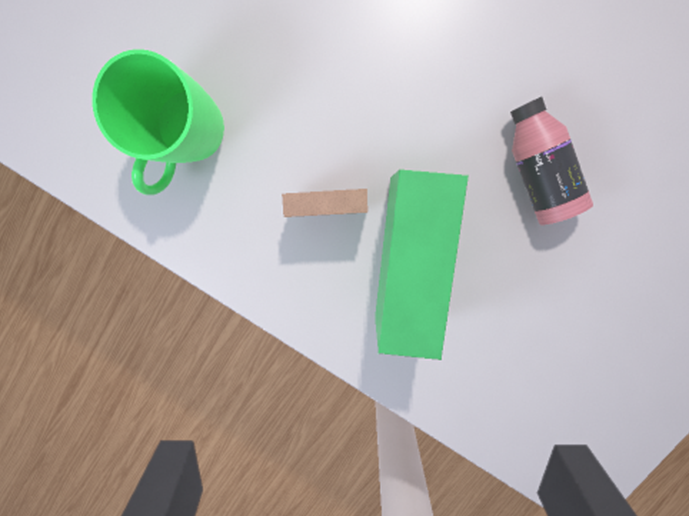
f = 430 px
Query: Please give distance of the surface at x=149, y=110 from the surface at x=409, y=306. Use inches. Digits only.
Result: 13
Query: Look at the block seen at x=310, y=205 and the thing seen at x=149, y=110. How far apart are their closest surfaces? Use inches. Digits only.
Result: 4
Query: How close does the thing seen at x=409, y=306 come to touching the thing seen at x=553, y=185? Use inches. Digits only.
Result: 3
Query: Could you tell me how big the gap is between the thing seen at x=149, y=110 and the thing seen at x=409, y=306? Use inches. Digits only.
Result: 7
